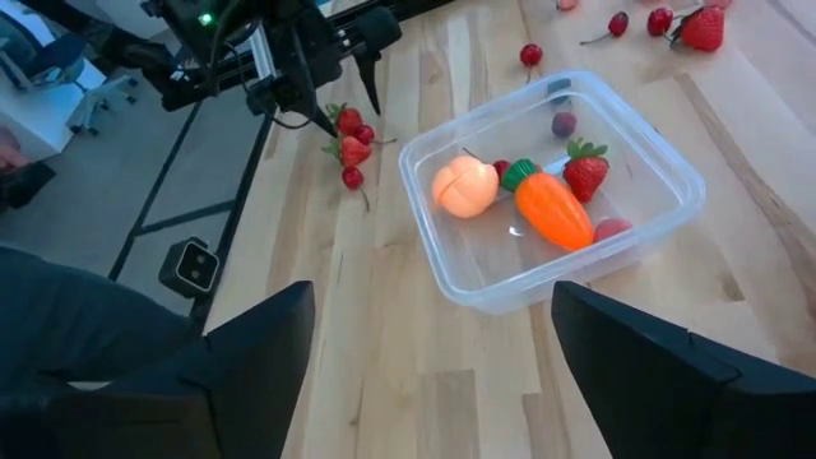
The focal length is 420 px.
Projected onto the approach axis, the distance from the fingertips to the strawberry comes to 22 cm.
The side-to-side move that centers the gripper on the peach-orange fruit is 4 cm to the right.
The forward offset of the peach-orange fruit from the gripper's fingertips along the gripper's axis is 23 cm.
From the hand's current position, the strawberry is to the right.
